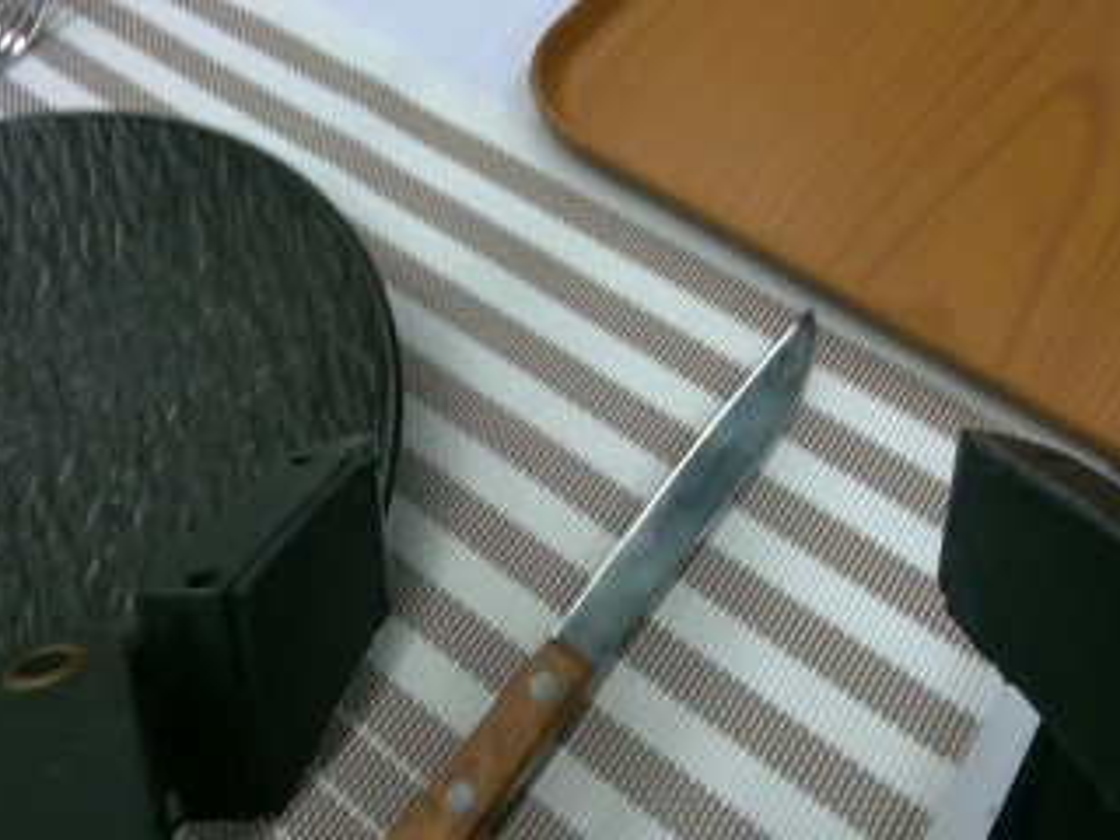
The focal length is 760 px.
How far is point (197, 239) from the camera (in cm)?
21.5
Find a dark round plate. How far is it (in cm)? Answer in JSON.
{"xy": [75, 383], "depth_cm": 20.5}
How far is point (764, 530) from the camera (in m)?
0.188
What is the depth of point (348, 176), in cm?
24.0
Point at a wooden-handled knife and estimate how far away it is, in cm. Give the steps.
Location: (687, 509)
Opposite edges: (601, 573), (650, 612)
Apparent size = sqrt((650 - 601)^2 + (612 - 573)^2) = 63 px
Actual size ≈ 1.5 cm
Depth = focal length * actual size / apparent size = 760 * 1.5 / 63 = 18.1 cm
